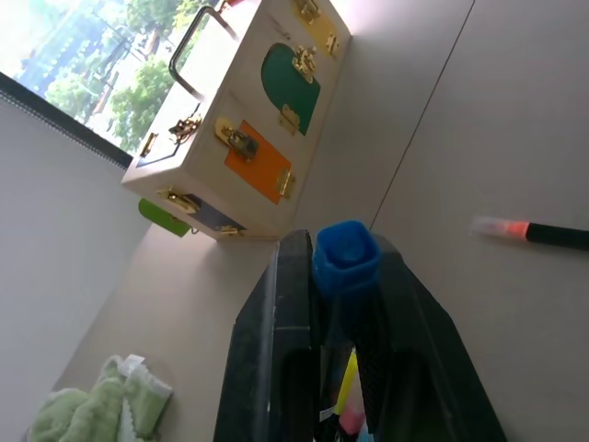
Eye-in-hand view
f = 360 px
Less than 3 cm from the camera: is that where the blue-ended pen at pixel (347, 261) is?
No.
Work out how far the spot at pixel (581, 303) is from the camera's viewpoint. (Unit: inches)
6.9 in.
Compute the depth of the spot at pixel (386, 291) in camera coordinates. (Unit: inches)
2.7 in.
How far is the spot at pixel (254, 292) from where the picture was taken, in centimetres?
7.0 cm.
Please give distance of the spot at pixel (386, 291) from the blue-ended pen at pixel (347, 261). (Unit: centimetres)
0.9 cm.
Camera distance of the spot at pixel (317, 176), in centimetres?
37.4 cm.
